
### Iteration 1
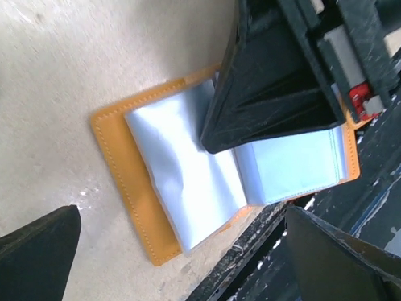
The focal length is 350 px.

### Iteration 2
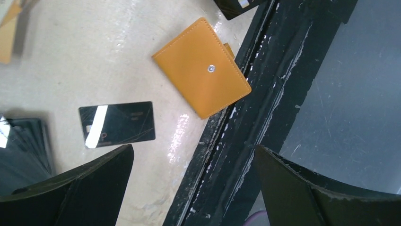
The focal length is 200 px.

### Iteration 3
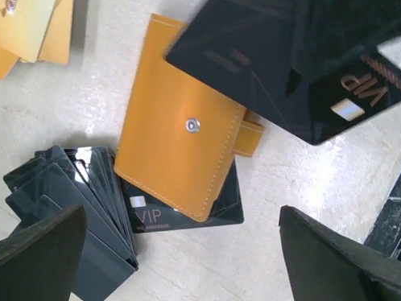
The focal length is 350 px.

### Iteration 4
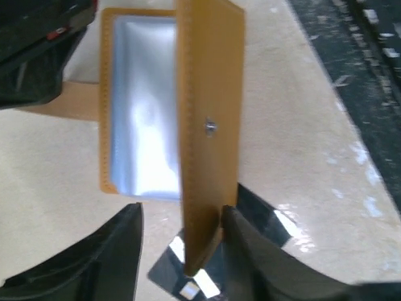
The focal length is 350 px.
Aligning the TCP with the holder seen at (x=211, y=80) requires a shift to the right.
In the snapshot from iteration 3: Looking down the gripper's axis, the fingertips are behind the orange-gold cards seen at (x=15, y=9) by 119mm.
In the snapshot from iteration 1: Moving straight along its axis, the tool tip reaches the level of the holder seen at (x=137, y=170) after 47mm.
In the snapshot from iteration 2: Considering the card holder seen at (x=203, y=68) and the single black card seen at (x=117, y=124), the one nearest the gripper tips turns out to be the card holder.
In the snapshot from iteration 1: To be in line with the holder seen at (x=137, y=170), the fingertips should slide 28mm left.
